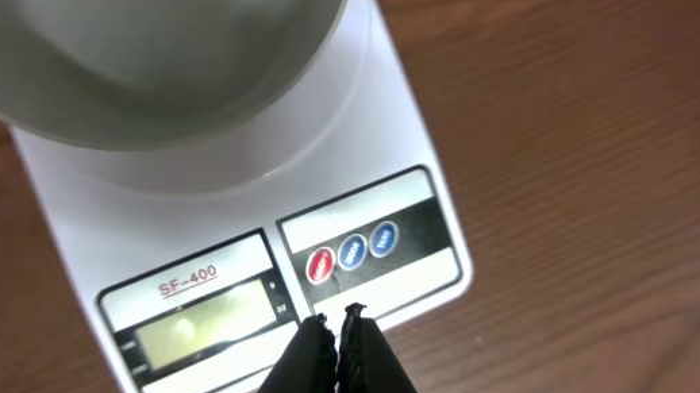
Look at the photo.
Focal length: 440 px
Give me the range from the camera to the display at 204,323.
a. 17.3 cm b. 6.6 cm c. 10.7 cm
a.
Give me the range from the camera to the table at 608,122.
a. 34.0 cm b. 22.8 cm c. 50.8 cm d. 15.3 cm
b.
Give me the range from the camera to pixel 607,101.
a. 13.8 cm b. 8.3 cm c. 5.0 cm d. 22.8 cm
d.
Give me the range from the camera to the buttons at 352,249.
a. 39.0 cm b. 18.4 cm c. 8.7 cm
b.
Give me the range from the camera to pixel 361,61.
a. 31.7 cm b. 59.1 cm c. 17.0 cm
c.
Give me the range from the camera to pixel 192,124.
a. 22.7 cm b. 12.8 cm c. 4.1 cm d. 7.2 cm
b.
